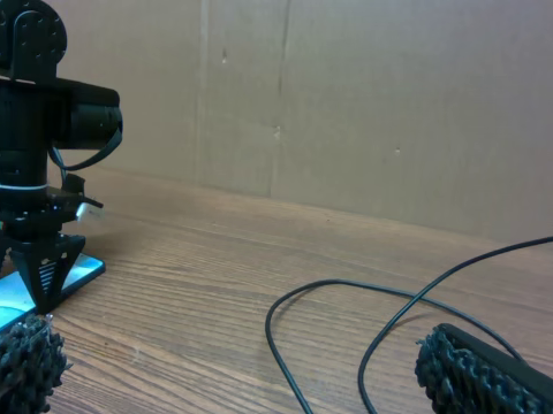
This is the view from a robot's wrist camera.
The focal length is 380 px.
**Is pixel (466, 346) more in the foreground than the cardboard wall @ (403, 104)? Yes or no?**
Yes.

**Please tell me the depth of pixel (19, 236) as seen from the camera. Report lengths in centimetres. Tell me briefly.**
Relative to the camera, pixel (19, 236) sits at a depth of 31.4 centimetres.

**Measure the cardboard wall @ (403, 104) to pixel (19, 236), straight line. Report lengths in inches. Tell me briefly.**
The distance separating the cardboard wall @ (403, 104) and pixel (19, 236) is roughly 19.6 inches.

